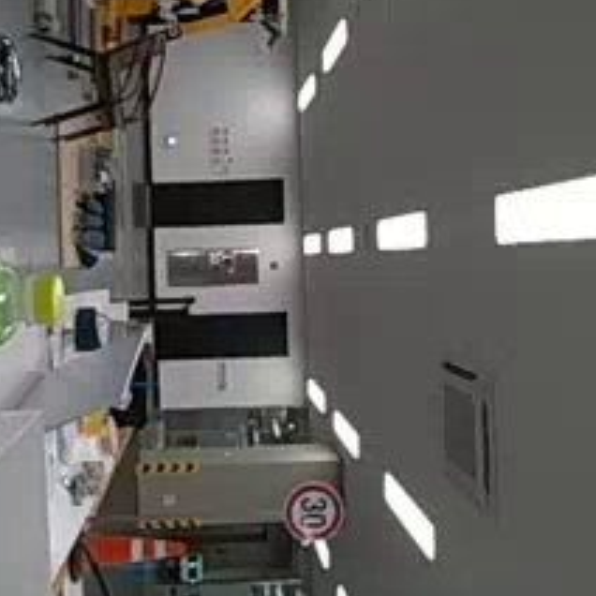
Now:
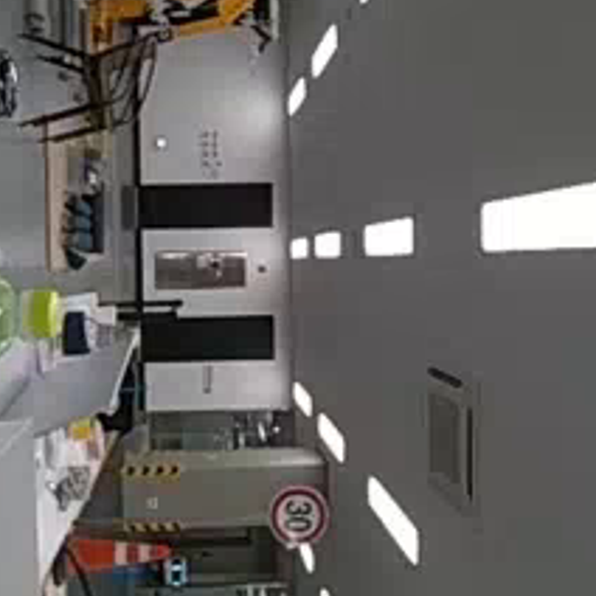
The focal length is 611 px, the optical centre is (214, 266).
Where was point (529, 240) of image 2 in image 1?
[545, 231]
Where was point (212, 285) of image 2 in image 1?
[224, 282]
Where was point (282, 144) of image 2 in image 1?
[293, 140]
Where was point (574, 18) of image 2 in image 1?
[588, 5]
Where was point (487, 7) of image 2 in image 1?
out of view
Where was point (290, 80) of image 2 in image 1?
[301, 76]
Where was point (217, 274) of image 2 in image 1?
[229, 271]
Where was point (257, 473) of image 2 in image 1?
[272, 470]
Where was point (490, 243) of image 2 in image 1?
[505, 235]
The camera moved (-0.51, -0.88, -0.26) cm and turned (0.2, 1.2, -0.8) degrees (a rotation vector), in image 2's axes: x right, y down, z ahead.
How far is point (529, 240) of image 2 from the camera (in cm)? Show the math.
Match in image 1: (545, 231)
Lens distortion: small
With the camera's turn undone = (545, 231) rotated by (-0.2, -1.2, 0.8) degrees = (529, 238)
Disparity in y = 238 − 240 = -2 px, too small to triangulate
Depth ≈ 266.9 cm
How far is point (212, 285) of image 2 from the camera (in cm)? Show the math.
Match in image 1: (224, 282)
Lens distortion: small
With the camera's turn undone = (224, 282) rotated by (-0.2, -1.2, 0.8) degrees = (211, 284)
Disparity in x = 211 − 212 = -1 px, too small to triangulate
Depth ≈ 711.1 cm
